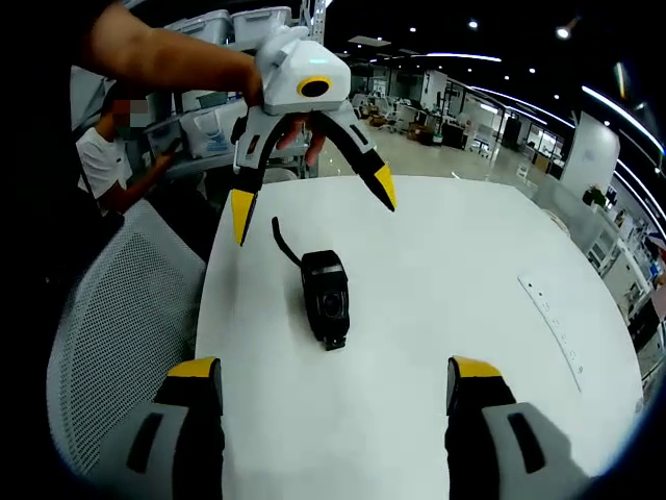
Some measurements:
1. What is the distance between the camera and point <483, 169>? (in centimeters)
Approximately 343.3 cm.
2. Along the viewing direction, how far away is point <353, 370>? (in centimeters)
Approximately 22.7 cm.
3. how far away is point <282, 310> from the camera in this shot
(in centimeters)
Approximately 27.9 cm.
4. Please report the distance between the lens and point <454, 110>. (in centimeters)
Approximately 395.2 cm.
